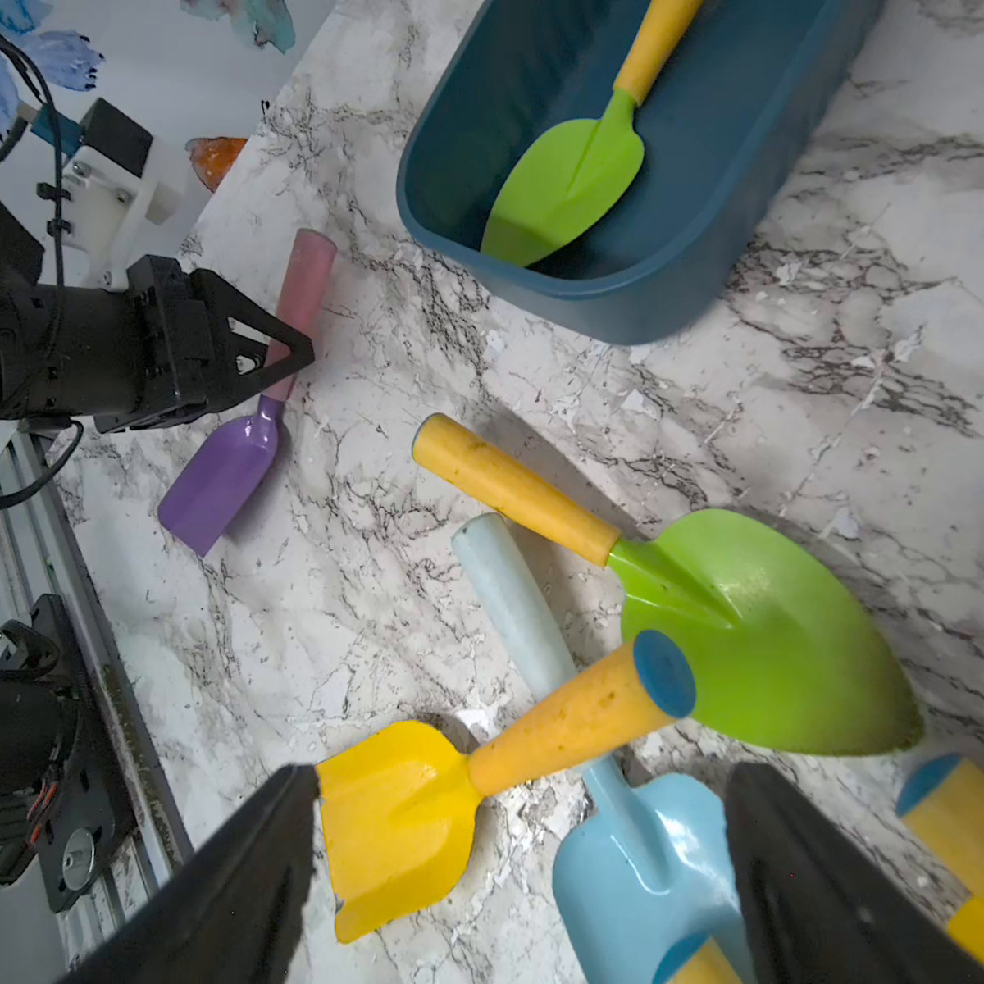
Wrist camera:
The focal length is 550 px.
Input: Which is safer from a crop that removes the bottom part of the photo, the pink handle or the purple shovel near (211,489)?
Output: the pink handle
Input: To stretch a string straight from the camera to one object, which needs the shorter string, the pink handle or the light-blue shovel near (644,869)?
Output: the light-blue shovel
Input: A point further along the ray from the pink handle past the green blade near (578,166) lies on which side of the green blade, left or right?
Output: right
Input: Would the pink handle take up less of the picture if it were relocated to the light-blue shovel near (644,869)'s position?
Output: no
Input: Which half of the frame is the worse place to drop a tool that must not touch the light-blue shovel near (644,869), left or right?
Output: right
